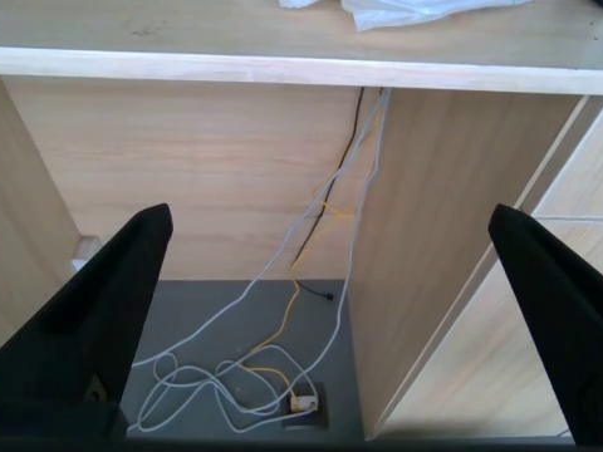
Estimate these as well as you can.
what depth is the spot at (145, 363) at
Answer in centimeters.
Around 115.0 cm.
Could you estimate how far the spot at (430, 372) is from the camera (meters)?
Around 0.648 m.
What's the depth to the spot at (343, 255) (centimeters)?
Around 122.7 cm.
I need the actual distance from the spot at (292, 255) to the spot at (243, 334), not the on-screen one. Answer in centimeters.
Around 26.6 cm.
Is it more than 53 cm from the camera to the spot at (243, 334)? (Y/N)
Y.
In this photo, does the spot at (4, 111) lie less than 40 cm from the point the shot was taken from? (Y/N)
N.
